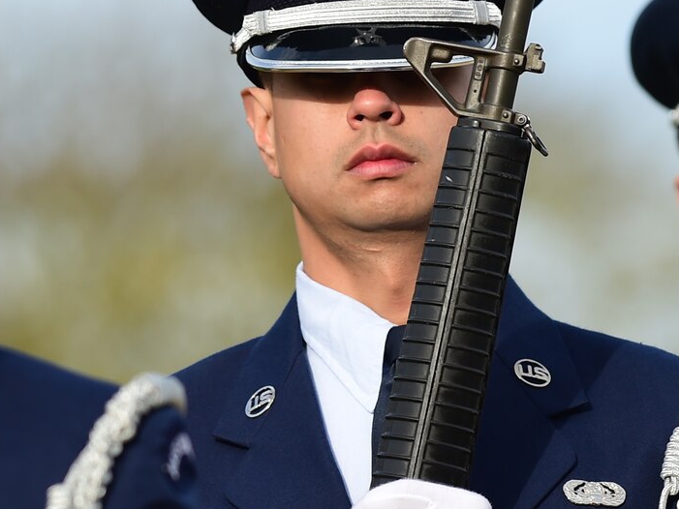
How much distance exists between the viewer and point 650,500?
990 centimetres

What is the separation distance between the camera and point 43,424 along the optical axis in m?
8.07

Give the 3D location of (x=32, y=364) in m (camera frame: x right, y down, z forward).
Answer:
(-0.47, 0.17, 8.37)

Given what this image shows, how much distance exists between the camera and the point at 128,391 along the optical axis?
8.07 m

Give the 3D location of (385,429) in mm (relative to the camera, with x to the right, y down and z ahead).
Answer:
(78, 298, 9297)

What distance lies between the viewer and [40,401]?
26.8 feet

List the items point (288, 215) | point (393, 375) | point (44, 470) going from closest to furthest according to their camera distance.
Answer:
point (44, 470), point (393, 375), point (288, 215)

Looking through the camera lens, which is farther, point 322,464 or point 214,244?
point 214,244

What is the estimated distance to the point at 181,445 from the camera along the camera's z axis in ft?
26.8

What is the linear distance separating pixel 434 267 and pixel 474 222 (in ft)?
0.35

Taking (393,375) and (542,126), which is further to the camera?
(542,126)

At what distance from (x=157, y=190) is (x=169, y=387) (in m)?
43.6

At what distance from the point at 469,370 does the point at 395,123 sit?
3.42ft

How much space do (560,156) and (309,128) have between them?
151 ft

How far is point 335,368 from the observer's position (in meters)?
10.5

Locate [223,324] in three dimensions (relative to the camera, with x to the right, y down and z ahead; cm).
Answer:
(-110, 66, 5149)

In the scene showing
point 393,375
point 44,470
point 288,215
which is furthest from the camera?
point 288,215

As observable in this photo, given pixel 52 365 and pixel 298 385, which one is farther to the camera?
pixel 298 385

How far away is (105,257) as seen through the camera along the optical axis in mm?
51389

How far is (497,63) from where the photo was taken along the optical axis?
9.55m

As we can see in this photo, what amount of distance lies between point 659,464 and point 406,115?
2.71 ft

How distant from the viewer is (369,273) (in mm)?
10493

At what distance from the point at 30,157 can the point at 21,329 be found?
187 centimetres
